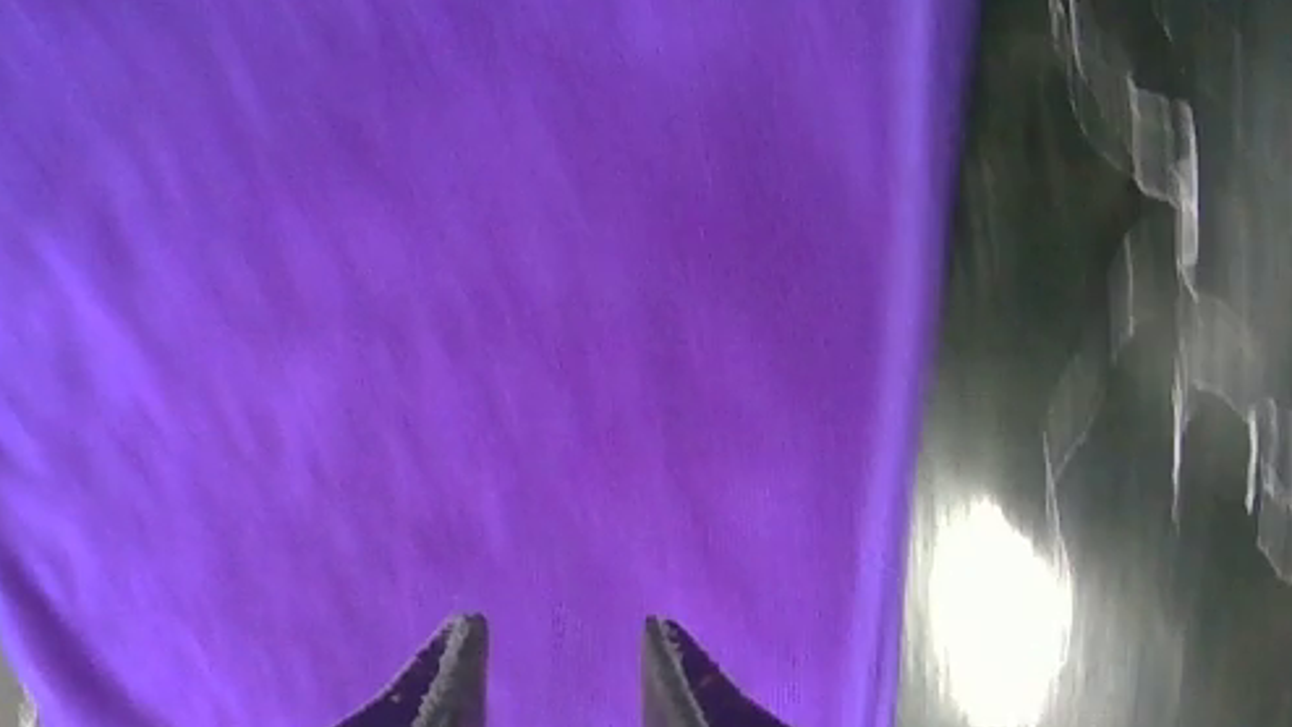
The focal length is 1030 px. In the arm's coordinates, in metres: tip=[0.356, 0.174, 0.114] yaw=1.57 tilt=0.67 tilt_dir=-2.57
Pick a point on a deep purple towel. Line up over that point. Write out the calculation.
Deep purple towel: pixel (391, 273)
Spot straight below the gripper: (737, 464)
Gap right in the image ≈ -0.087 m
Gap up in the image ≈ 0.041 m
Image right, in the arm's axes = (cos(yaw), sin(yaw)) = (cos(1.57), sin(1.57)) = (0.001, 1.000)
Image up, in the arm's axes = (-sin(yaw), cos(yaw)) = (-1.000, 0.001)
Move = gap right × image right + gap up × image up = -0.087 × (0.001, 1.000) + 0.041 × (-1.000, 0.001) = (-0.041, -0.087) m
Goal = tip + move = (0.356, 0.174) + (-0.041, -0.087) = (0.315, 0.087) m
Distance to move = √((-0.041)² + (-0.087)²) = 0.096 m
Lined up before moving (within 0.02 m)? 0.096 ≥ 0.02, so no
